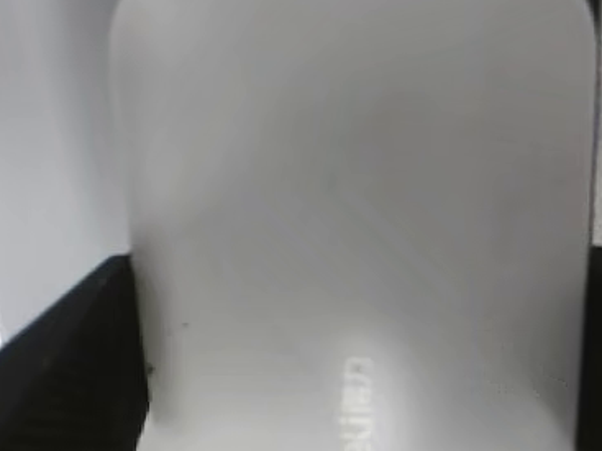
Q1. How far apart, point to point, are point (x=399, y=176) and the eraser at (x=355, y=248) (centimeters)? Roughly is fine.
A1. Around 1 centimeter

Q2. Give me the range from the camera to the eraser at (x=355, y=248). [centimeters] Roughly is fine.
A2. Around 10 centimeters

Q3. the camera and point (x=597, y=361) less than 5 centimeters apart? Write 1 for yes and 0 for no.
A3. 0

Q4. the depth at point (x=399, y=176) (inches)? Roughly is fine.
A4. Around 4 inches

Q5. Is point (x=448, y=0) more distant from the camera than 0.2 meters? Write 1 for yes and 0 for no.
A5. 0

